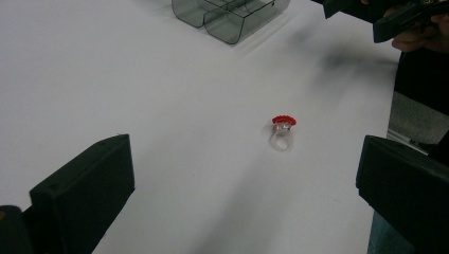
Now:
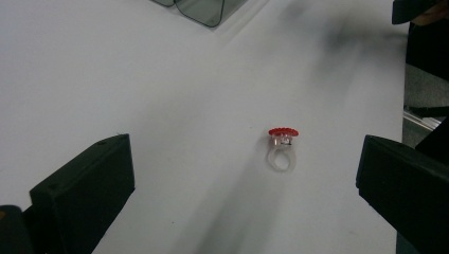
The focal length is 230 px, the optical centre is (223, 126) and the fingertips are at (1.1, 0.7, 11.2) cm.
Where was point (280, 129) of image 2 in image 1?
[281, 116]
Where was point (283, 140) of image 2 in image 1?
[283, 125]
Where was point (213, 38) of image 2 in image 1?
[231, 53]
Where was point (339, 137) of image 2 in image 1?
[332, 130]
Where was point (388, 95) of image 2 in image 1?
[377, 105]
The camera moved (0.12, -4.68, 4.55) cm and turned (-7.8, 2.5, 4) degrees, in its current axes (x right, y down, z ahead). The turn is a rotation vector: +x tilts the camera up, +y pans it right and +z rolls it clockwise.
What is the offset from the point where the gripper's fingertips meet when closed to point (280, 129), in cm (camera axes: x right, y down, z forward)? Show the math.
In image 1: (281, 116)
Lens distortion: small
Without the rotation = (281, 116) rotated by (7.8, -2.5, -4) degrees = (269, 81)
Shift in y = 81 - 129 = -48 px
Pixels from centre = 81 - 126 = -45 px
Depth = (focal length * move down - pixels from centre * move ahead) / shift = (230 * (-4.68) - (-45) * 4.55) / (-48) = (-1076.4 - (-204.75)) / (-48) = -871.65 / (-48) = 18.2 cm
Right of the camera = (x - centre x) * depth / focal length = (280 - 223) * 18.2 / 230 = 4.5 cm
Down from the camera = (y - centre y) * depth / focal length = (129 - 126) * 18.2 / 230 = 0.2 cm
From the fingertips = (right, down, depth) - fingertips = (4.5, 0.2, 18.2) - (1.1, 0.7, 11.2) = (3.4, -0.5, 7.0) cm
If I closed now, would that point be between the fingertips? no
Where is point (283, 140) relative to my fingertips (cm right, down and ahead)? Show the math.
In image 1: (283, 125)
Lens distortion: small
Without the rotation = (283, 125) rotated by (7.8, -2.5, -4) degrees = (272, 90)
Shift in y = 90 - 140 = -50 px
Pixels from centre = 90 - 126 = -36 px
Depth = (focal length * move down - pixels from centre * move ahead) / shift = (230 * (-4.68) - (-36) * 4.55) / (-50) = (-1076.4 - (-163.8)) / (-50) = -912.6 / (-50) = 18.3 cm
Right of the camera = (x - centre x) * depth / focal length = (283 - 223) * 18.3 / 230 = 4.8 cm
Down from the camera = (y - centre y) * depth / focal length = (140 - 126) * 18.3 / 230 = 1.1 cm
From the fingertips = (right, down, depth) - fingertips = (4.8, 1.1, 18.3) - (1.1, 0.7, 11.2) = (3.7, 0.4, 7.1) cm
If I closed now, would that point be between the fingertips? no
